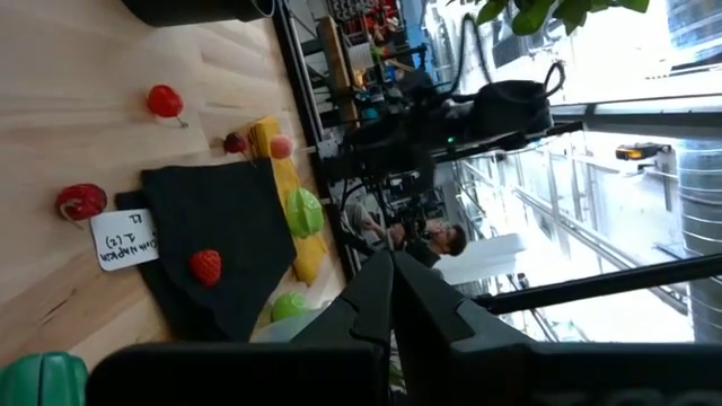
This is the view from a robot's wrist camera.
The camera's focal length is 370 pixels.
Checking: how far is the point at column 678, row 54 from my camera right now? Roughly is fine.
Answer:
208 cm
Give me the depth of the point at column 139, row 104. Roughly is fine.
Answer:
28 cm
how far is the point at column 678, row 54 from the point at column 676, row 34 in real life
Roughly is fine.
Answer:
11 cm
Is the point at column 288, row 326 or the point at column 643, row 34 the nearer one?
Answer:
the point at column 288, row 326
Looking at this photo, what's the depth of the point at column 676, row 34? Roughly is fine.
Answer:
207 cm
Is the point at column 65, row 240 further away from the camera than the point at column 71, row 53? Reply YES or NO.
Answer:
NO
Please compute the straight-line distance between the point at column 288, row 326 and the point at column 71, row 53. Roughly is fine.
Answer:
26 cm
